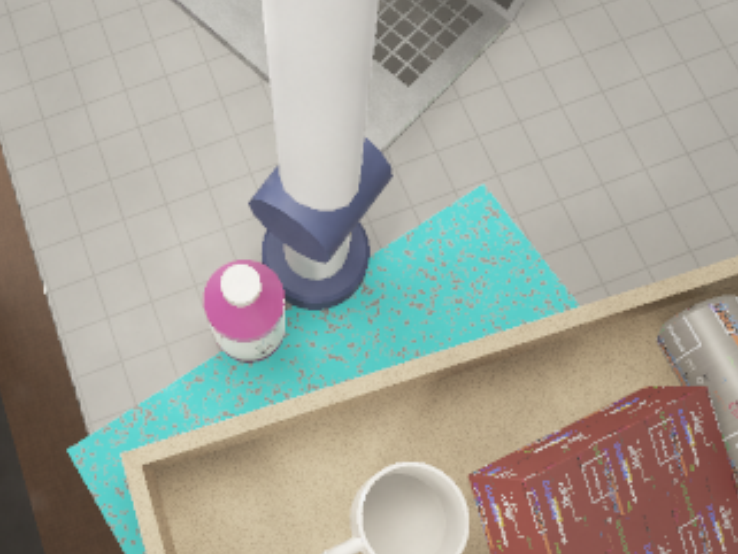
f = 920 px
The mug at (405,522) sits 31.4 in from the camera.
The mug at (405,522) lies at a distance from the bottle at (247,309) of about 9.4 in.
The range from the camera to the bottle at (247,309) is 27.8 in.
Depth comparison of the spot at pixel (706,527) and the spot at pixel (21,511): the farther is the spot at pixel (21,511).
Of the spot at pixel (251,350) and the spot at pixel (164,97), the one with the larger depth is the spot at pixel (164,97).
